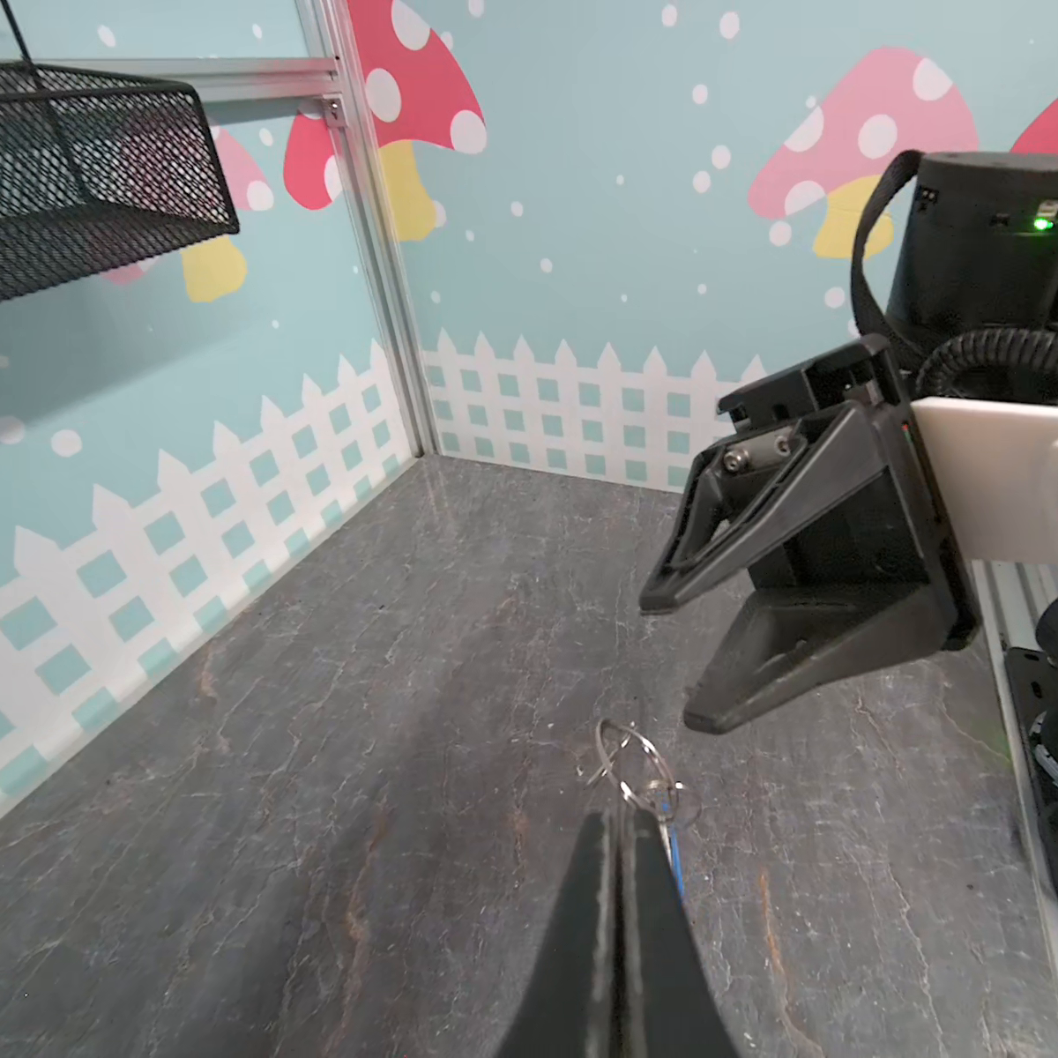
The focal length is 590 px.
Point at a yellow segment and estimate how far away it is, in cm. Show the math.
Pixel: (213, 266)
Endpoints: (184, 278), (245, 260)
Size in the image = sqrt((245 - 184)^2 + (278 - 260)^2) = 64 px
Actual size: about 5.8 cm
Distance from the camera = focal length * actual size / size in the image = 590 * 5.8 / 64 = 53.5 cm
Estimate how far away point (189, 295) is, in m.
0.557
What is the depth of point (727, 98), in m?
0.559
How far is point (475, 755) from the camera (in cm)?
46.2
